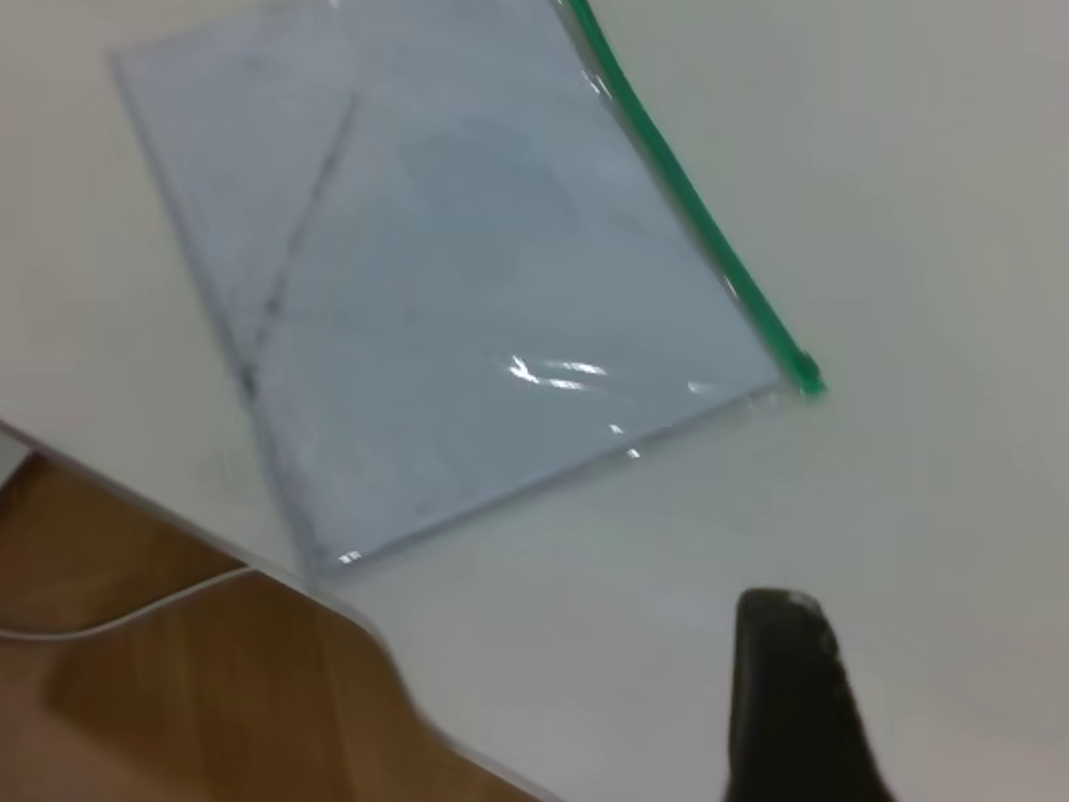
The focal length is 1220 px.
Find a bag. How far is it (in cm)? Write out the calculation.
Position in the image: (446, 233)
Endpoints: (215, 326), (663, 139)
Span in the image = √((663 - 215)² + (326 - 139)²) = 485 px
Actual span ≈ 23.4 cm
Distance from the camera = focal length · actual span / span in the image = 1220 · 23.4 / 485 = 58.9 cm
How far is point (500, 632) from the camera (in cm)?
48.2
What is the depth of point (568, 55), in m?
0.64
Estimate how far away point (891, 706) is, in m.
0.47
